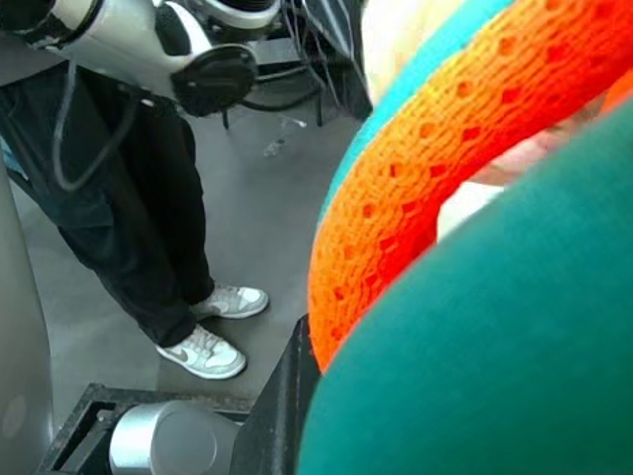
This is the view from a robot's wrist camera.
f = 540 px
Which one is more in the foreground, the spot at column 609, row 52 or the spot at column 204, row 415? Answer in a sentence. -> Looking at the spot at column 609, row 52 and the spot at column 204, row 415, what sits nearer the lens is the spot at column 609, row 52.
Distance of the spot at column 196, row 444 from camera < 70 centimetres? -> yes
Which object, the spot at column 354, row 226 or the spot at column 100, row 213, has more distance to the camera? Answer in a sentence. -> Comparing how far the spot at column 354, row 226 and the spot at column 100, row 213 are from the camera, the farther is the spot at column 100, row 213.
